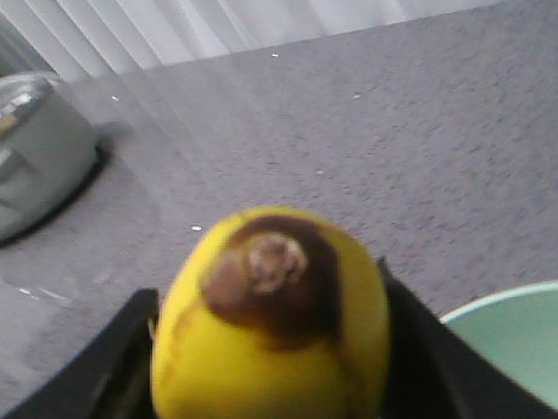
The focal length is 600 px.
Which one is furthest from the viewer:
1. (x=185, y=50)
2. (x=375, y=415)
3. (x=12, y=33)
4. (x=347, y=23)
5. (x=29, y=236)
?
(x=12, y=33)

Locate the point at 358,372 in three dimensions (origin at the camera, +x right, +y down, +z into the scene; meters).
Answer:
(0.011, 0.022, 0.084)

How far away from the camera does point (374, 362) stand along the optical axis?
0.286ft

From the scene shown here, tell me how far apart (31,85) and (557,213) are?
76.5 centimetres

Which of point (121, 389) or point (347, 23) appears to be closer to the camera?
point (121, 389)

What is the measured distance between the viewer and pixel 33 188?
0.820m

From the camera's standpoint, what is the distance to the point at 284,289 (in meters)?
0.079

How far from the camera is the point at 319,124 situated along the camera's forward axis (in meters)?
0.661

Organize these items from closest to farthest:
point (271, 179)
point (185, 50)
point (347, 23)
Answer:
1. point (271, 179)
2. point (347, 23)
3. point (185, 50)

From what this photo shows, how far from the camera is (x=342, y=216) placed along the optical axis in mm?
533

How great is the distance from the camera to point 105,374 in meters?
0.079

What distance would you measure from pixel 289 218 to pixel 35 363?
609 mm

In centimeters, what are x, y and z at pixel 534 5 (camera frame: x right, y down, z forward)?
(25.6, -20.5, 60.4)

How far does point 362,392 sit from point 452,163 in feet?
1.475

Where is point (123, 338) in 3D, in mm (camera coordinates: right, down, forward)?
(-23, 19, 88)

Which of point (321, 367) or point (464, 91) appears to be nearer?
point (321, 367)

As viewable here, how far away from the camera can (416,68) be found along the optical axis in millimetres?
637

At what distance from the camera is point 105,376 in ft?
0.256

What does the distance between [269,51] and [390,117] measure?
34.0 centimetres

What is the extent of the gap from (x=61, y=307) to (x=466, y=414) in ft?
2.178

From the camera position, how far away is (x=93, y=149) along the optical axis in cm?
89.7

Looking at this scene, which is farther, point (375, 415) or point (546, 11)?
point (546, 11)

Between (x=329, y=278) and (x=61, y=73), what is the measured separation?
1.462 m
